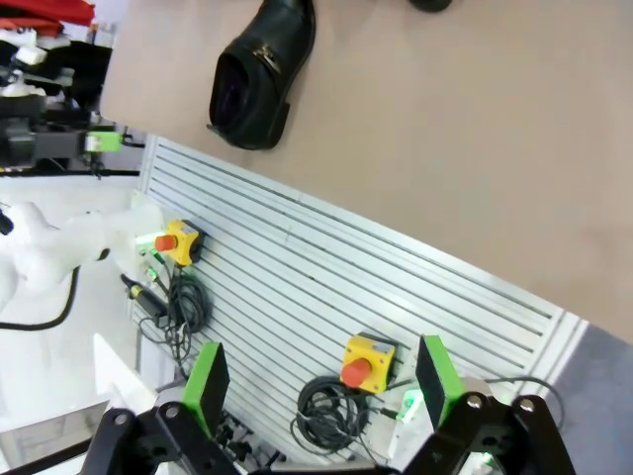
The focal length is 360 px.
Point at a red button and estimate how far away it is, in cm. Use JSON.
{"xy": [357, 371], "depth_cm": 51.9}
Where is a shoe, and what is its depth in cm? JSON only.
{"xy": [258, 68], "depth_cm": 40.4}
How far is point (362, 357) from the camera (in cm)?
55.3
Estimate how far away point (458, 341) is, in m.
0.526
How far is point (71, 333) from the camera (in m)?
1.375
